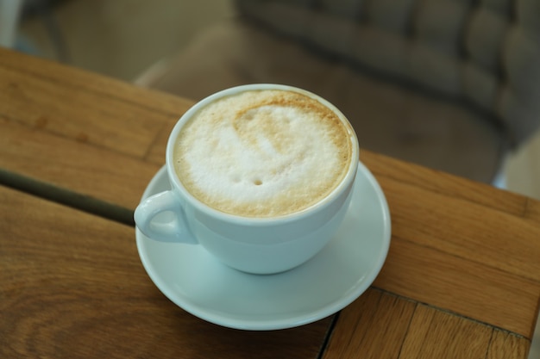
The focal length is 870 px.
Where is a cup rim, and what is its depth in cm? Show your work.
Location: (259, 219)
Edges: (166, 156), (357, 159)
Span in pixels = √((357 - 166)² + (159 - 156)²) = 191 px
True span ≈ 10.1 cm
Depth = focal length × true span / span in pixels = 870 × 10.1 / 191 = 46.0 cm
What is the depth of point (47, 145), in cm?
56.8
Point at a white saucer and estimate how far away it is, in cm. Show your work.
Location: (280, 288)
Edges: (160, 288), (387, 250)
Span in pixels = √((387 - 160)² + (288 - 250)²) = 230 px
True span ≈ 12.9 cm
Depth = focal length × true span / span in pixels = 870 × 12.9 / 230 = 48.8 cm
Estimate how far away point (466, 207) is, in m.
0.534
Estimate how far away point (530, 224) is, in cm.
52.5
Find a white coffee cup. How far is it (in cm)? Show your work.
Location: (254, 229)
Edges: (135, 215), (350, 196)
Span in pixels = √((350 - 135)² + (215 - 196)²) = 216 px
True span ≈ 11.5 cm
Depth = focal length × true span / span in pixels = 870 × 11.5 / 216 = 46.3 cm
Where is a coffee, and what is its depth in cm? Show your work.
Location: (262, 153)
Edges: (174, 158), (352, 146)
Span in pixels = √((352 - 174)² + (158 - 146)²) = 178 px
True span ≈ 9.7 cm
Depth = focal length × true span / span in pixels = 870 × 9.7 / 178 = 47.4 cm
